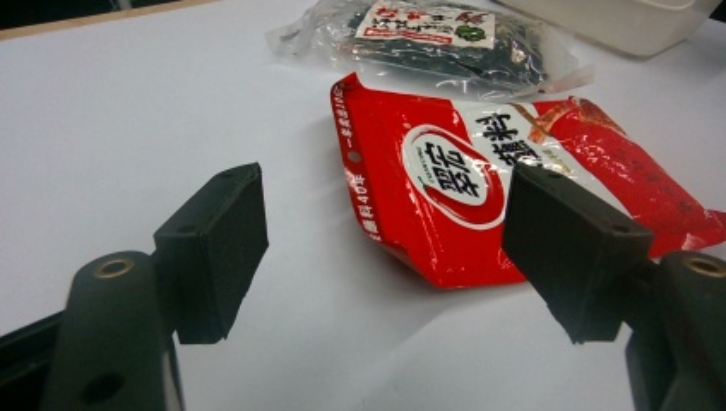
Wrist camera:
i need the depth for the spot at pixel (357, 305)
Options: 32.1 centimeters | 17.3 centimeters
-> 17.3 centimeters
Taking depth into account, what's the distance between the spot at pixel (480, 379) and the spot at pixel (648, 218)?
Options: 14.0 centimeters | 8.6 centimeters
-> 14.0 centimeters
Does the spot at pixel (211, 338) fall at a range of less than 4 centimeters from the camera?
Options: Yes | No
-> No
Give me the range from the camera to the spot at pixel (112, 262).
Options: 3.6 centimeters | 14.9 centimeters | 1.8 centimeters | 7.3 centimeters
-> 7.3 centimeters
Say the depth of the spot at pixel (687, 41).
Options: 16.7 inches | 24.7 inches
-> 16.7 inches
